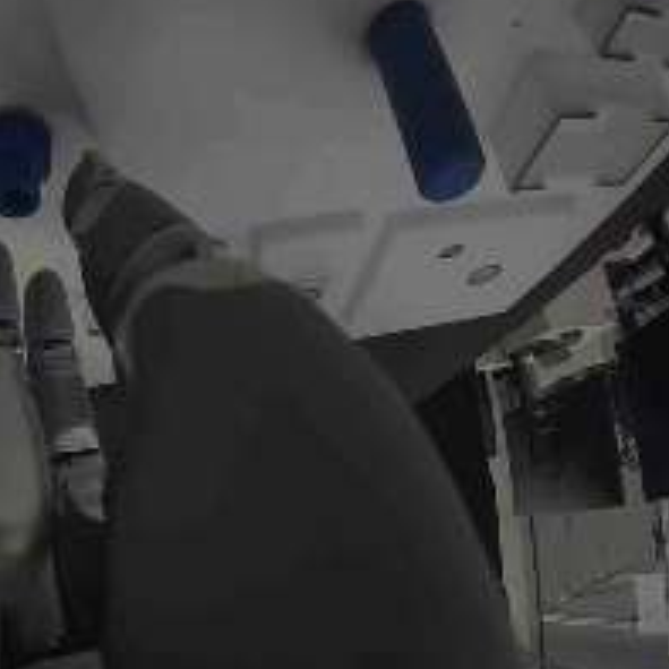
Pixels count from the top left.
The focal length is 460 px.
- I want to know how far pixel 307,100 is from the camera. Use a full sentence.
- Pixel 307,100 appears at a camera distance of 12.6 cm.
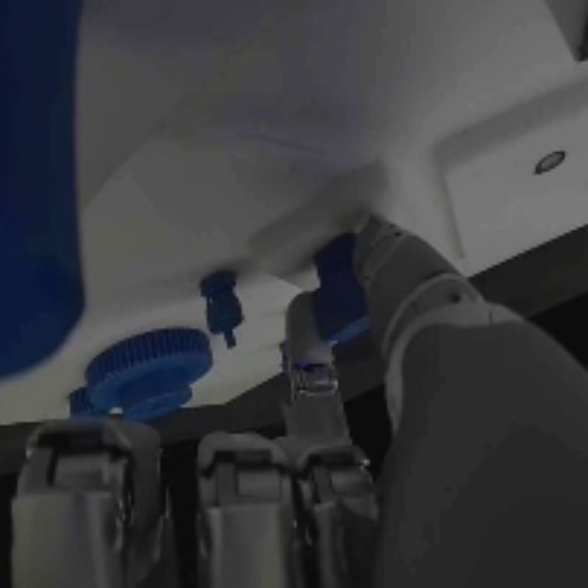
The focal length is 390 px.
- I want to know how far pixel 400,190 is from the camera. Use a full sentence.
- Pixel 400,190 appears at a camera distance of 13.1 cm.
